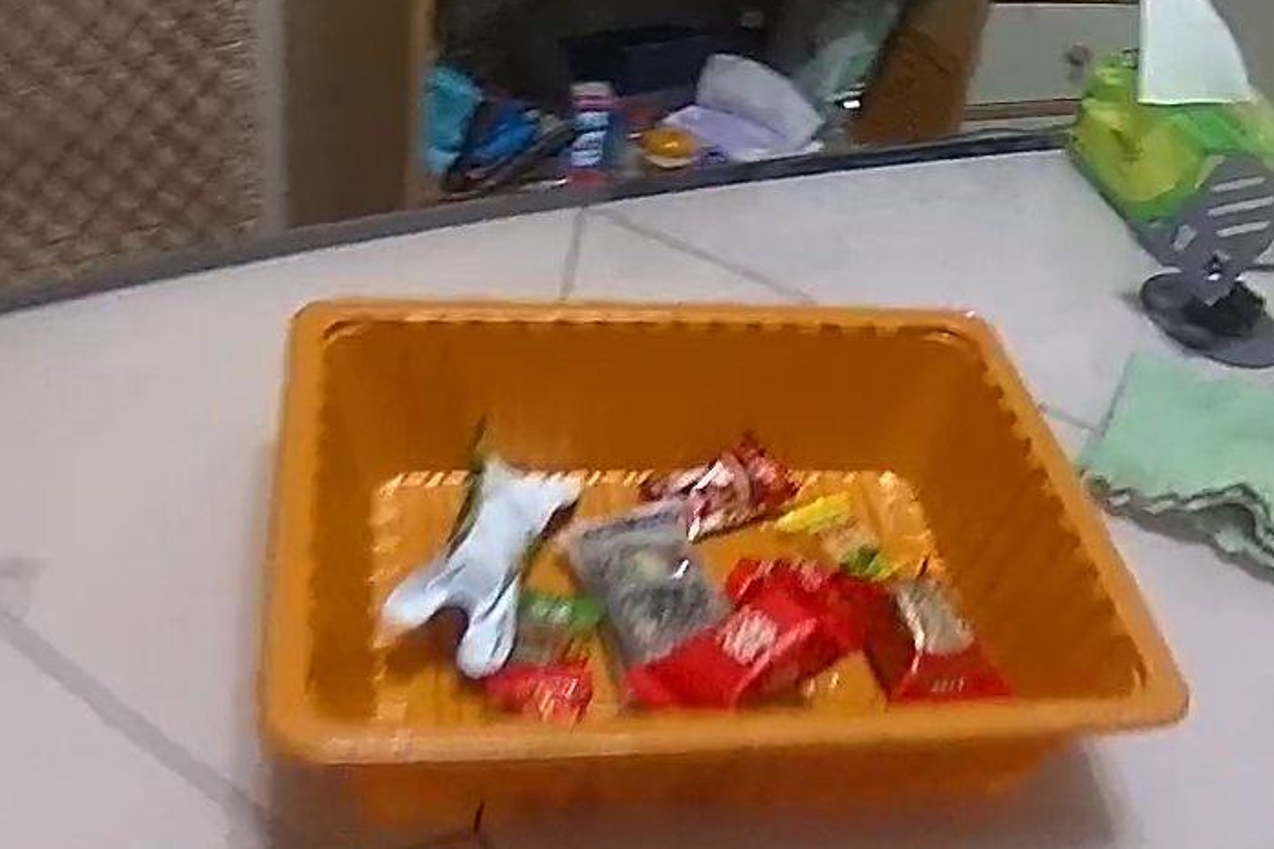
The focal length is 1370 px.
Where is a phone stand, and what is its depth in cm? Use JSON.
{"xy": [1218, 266], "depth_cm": 65.7}
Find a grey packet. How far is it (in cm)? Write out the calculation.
Location: (650, 595)
Endpoints: (592, 605), (696, 555)
Size in the image = √((696 - 592)² + (605 - 555)²) = 115 px
Actual size ≈ 4.2 cm
Distance = focal length · actual size / size in the image = 1370 · 4.2 / 115 = 50.0 cm
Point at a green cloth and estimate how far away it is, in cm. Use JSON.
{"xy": [1218, 467], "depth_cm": 56.1}
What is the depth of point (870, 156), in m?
0.793
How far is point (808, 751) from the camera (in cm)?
40.2
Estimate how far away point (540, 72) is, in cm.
137.4
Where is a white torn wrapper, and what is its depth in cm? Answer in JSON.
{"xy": [476, 558], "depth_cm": 46.9}
